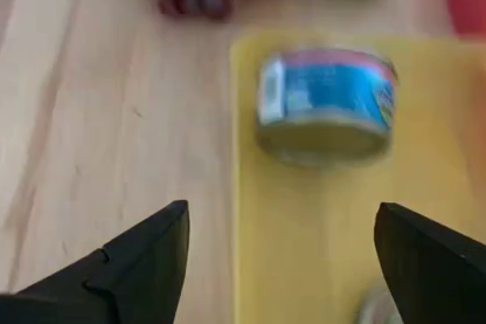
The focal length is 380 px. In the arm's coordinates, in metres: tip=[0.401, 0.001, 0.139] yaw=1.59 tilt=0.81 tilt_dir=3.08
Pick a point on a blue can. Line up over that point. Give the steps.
Blue can: pixel (324, 104)
Spot straight below the gripper: (243, 276)
Offset right in the picture ≈ 0.033 m
Offset up in the picture ≈ 0.073 m
Picture right, in the arm's axes = (cos(yaw), sin(yaw)) = (cos(1.59), sin(1.59)) = (-0.019, 1.000)
Picture up, in the arm's axes = (-sin(yaw), cos(yaw)) = (-1.000, -0.019)
Move = offset right * picture right + offset up * picture up = 0.033 * (-0.019, 1.000) + 0.073 * (-1.000, -0.019) = (-0.074, 0.032) m
Goal = tip + move = (0.401, 0.001) + (-0.074, 0.032) = (0.327, 0.033) m
Distance to move = sqrt((-0.074)^2 + 0.032^2) = 0.081 m
Already lined up (within 0.02 m)? 0.081 >= 0.02, so no
